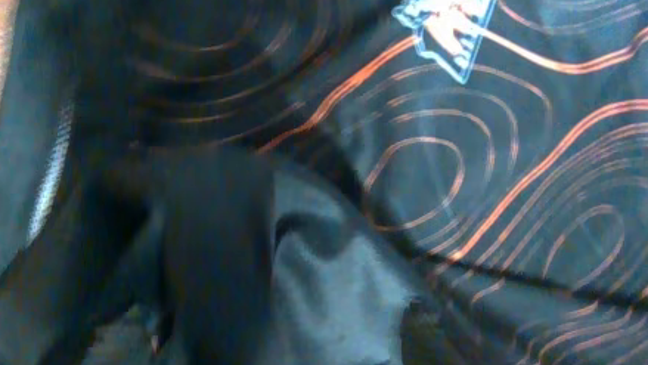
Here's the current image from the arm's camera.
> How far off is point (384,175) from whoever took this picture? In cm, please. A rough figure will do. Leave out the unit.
16
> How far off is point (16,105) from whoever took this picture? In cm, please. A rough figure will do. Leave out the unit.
12
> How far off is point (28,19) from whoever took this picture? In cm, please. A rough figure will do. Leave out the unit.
12
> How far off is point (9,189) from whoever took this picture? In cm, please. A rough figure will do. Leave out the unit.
12
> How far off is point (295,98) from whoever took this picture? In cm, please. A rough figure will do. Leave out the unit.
15
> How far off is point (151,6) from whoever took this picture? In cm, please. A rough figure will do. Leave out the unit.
13
